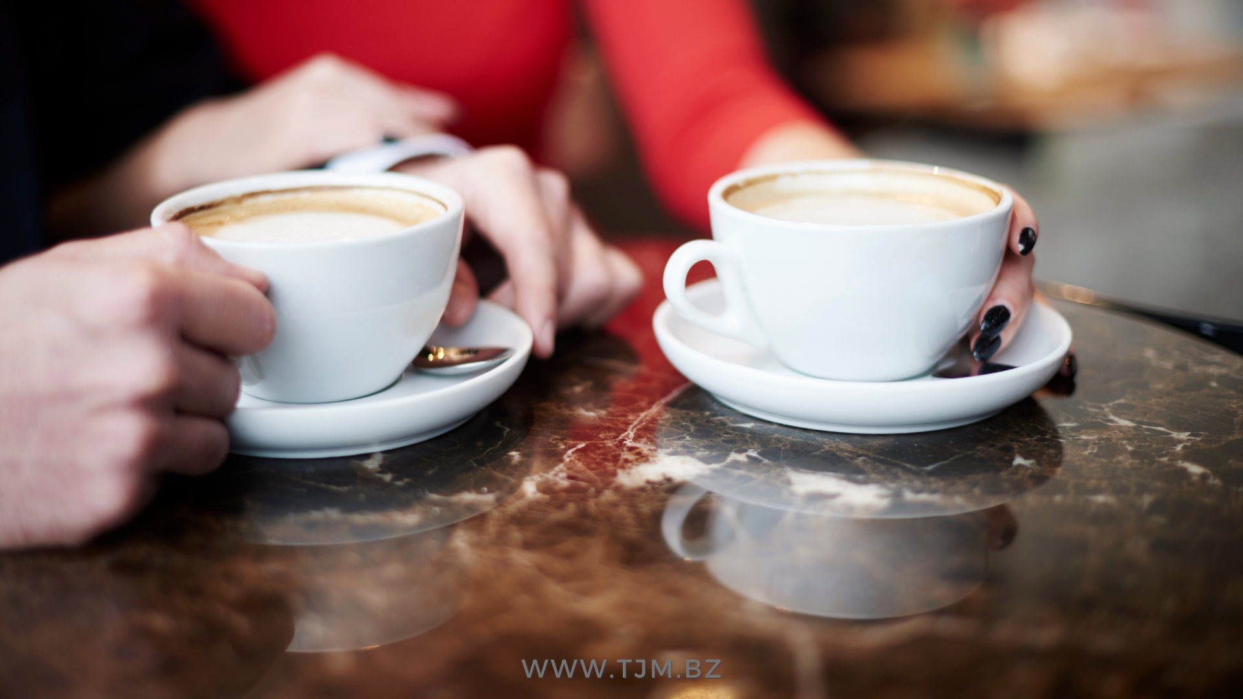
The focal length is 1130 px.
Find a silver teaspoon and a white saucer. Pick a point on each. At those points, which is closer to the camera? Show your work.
Silver teaspoon: pixel (459, 360), depth ≈ 42.7 cm
White saucer: pixel (854, 398), depth ≈ 38.1 cm
Comparison: 38.1 < 42.7
Closer to the camera: white saucer
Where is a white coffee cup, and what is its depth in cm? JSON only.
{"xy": [848, 272], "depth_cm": 38.6}
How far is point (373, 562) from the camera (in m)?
0.327
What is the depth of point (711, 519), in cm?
34.7
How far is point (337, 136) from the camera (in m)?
0.554
